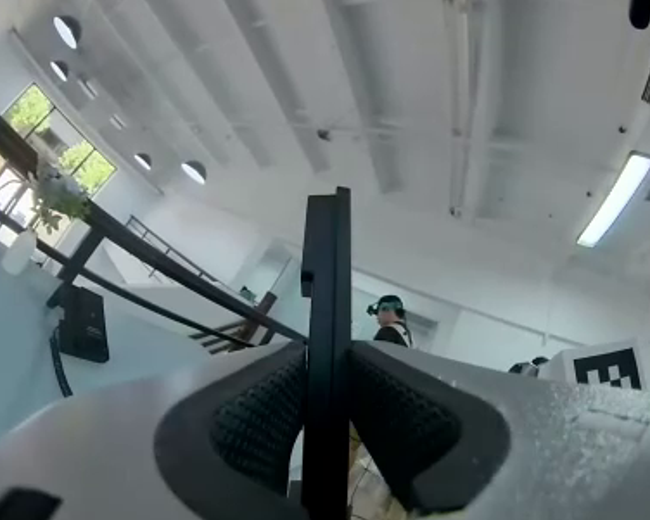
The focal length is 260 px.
(1) Can you tell if pixel x=415, y=187 is more than 5.5 feet away from the camera? Format: JSON
Solution: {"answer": true}
(2) Can you tell if pixel x=237, y=31 is more than 6 feet away from the camera? Format: JSON
Solution: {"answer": true}
(3) Can you tell if pixel x=479, y=209 is more than 5 feet away from the camera? Format: JSON
Solution: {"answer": true}
(4) Can you tell if pixel x=215, y=170 is more than 10 feet away from the camera? Format: JSON
Solution: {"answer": true}
